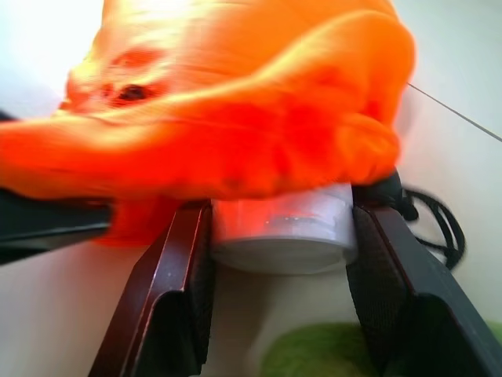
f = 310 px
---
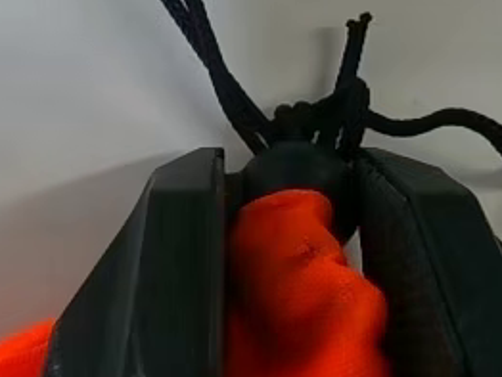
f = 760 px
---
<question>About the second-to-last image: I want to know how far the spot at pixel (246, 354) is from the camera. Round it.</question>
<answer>About 8 cm.</answer>
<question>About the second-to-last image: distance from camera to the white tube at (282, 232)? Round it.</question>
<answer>Close to 7 cm.</answer>
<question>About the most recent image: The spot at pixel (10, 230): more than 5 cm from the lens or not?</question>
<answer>yes</answer>
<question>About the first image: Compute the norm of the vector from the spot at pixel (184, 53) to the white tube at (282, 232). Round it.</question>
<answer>About 4 cm, straight-line.</answer>
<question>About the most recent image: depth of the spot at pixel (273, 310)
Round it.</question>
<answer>The spot at pixel (273, 310) sits about 8 cm away.</answer>
